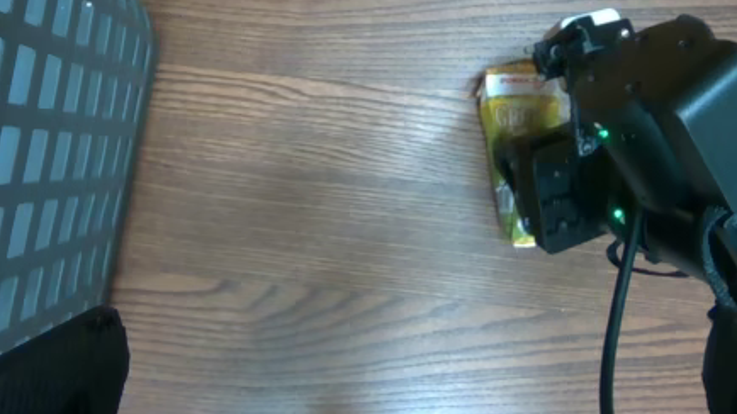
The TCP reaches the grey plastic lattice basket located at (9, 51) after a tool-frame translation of 16.7 cm to the left, 0.6 cm up and 15.3 cm forward.
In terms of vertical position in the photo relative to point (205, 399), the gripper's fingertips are further up.
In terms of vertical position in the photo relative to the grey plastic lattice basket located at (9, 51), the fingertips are further down.
